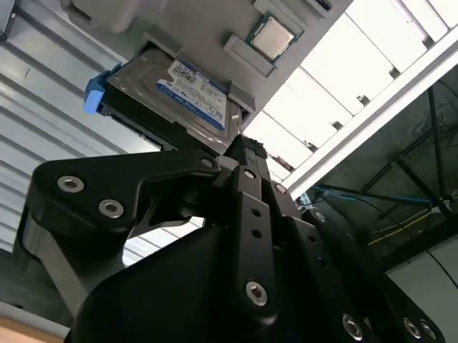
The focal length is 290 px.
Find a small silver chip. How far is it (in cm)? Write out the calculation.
Location: (273, 38)
Endpoints: (258, 28), (285, 49)
Size in pixels = √((285 - 258)² + (49 - 28)²) = 34 px
True size ≈ 3.4 cm
Distance from the camera = focal length · true size / size in pixels = 290 · 3.4 / 34 = 29.0 cm
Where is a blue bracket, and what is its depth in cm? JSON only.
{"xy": [94, 91], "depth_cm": 16.3}
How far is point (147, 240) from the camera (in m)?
0.456
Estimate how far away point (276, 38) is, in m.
0.275
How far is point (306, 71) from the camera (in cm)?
31.0
